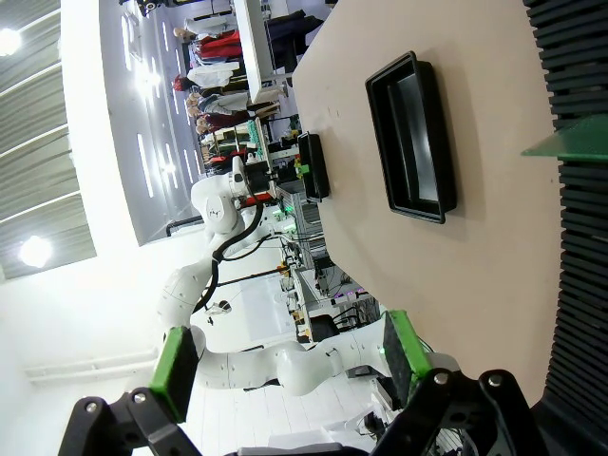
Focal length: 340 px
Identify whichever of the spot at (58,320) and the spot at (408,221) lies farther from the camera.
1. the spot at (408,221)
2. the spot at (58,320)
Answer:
2
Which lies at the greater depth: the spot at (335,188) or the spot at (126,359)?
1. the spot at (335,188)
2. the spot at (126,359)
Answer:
2
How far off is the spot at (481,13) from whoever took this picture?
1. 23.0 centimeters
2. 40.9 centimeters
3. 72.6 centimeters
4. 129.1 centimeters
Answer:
1
